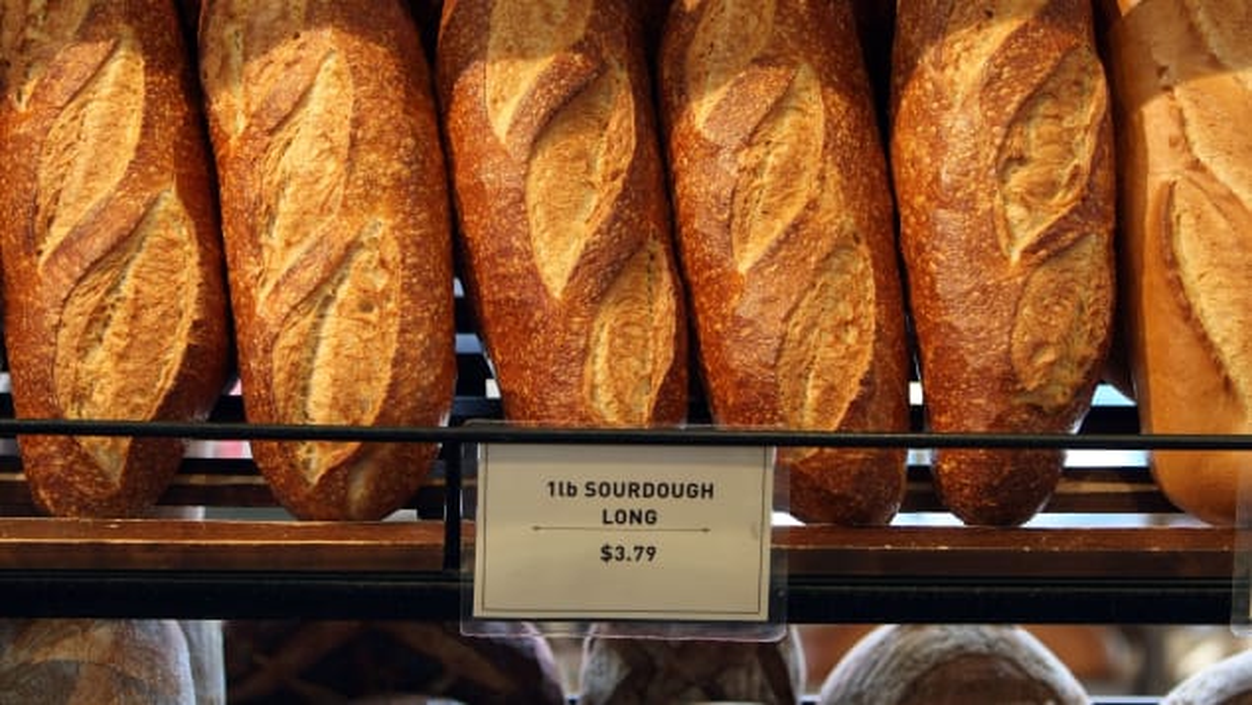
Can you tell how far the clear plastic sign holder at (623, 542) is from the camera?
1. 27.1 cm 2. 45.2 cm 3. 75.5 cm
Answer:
3
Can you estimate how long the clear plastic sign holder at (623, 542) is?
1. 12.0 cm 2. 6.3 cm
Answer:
1
